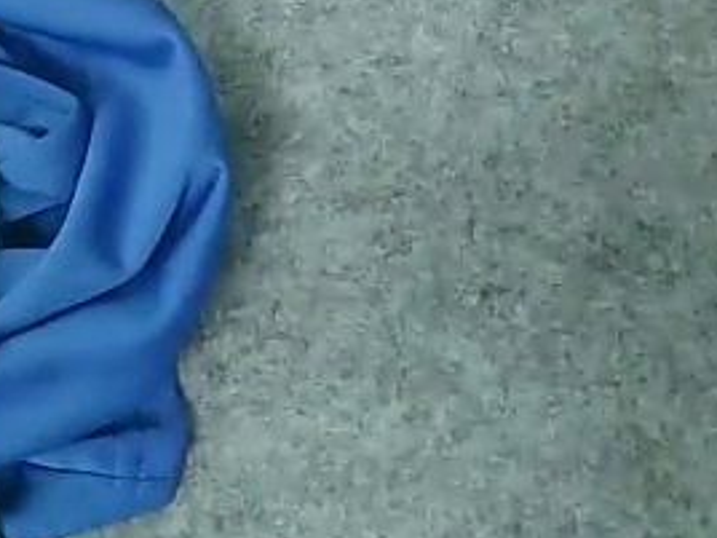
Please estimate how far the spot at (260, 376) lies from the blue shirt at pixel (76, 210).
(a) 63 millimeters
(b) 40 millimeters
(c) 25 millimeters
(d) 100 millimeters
(a)
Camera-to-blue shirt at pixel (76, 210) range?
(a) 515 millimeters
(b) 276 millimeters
(b)
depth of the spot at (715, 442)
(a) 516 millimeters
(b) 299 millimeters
(b)
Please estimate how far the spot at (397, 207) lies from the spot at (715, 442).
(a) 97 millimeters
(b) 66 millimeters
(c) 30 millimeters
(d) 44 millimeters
(a)
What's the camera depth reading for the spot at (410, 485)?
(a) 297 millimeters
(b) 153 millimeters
(a)
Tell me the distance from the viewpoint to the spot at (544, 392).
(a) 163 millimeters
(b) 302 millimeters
(b)
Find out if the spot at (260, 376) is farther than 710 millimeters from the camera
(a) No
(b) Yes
(a)
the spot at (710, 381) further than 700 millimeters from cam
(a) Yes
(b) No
(b)
